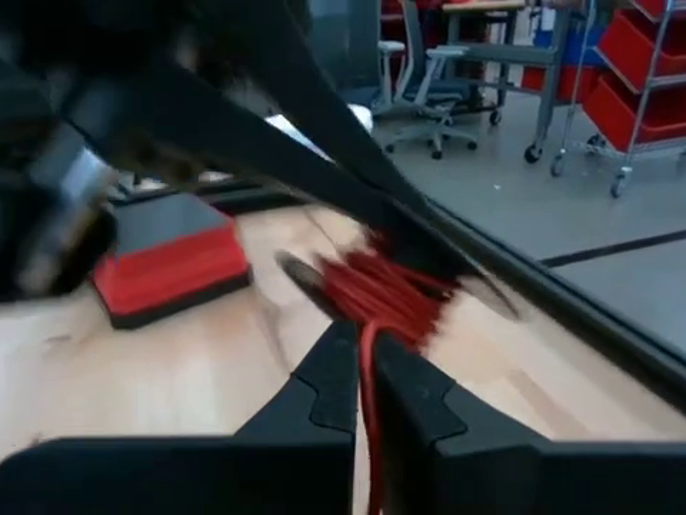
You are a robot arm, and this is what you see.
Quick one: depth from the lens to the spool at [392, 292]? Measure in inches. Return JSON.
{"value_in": 5.1}
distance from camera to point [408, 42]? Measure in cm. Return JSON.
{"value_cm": 317.4}
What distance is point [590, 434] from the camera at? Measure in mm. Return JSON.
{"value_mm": 235}
